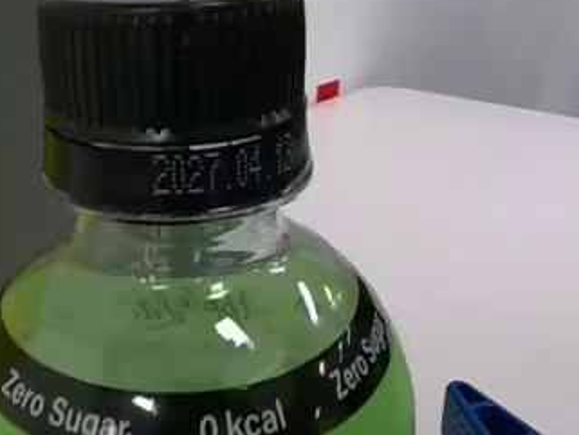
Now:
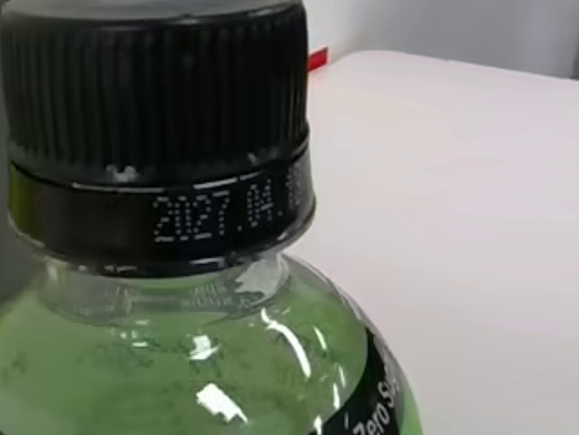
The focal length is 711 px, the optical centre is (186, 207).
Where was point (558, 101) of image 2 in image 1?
[568, 135]
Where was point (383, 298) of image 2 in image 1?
[386, 291]
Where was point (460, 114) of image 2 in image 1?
[470, 142]
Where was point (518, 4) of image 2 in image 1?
[530, 63]
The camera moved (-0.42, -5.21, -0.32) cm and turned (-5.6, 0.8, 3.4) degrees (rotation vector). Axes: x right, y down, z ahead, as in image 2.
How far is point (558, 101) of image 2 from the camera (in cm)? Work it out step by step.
Same point in image 1: (568, 135)
Lens distortion: small
Without the rotation = (568, 135) rotated by (5.6, -0.8, -3.4) degrees = (554, 42)
Shift in y = 42 - 101 = -59 px
Pixels from centre = 42 - 207 = -165 px
Depth = (focal length * move down - pixels from centre * move ahead) / shift = (711 * (-5.21) - (-165) * (-0.32)) / (-59) = (-3704.31 - 52.8) / (-59) = -3757.11 / (-59) = 63.7 cm
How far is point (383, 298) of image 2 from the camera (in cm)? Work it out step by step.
Same point in image 1: (386, 291)
Lens distortion: small
Without the rotation = (386, 291) rotated by (5.6, -0.8, -3.4) degrees = (377, 209)
Shift in y = 209 - 298 = -89 px
Pixels from centre = 209 - 207 = 2 px
Depth = (focal length * move down - pixels from centre * move ahead) / shift = (711 * (-5.21) - 2 * (-0.32)) / (-89) = (-3704.31 - (-0.64)) / (-89) = -3703.67 / (-89) = 41.6 cm
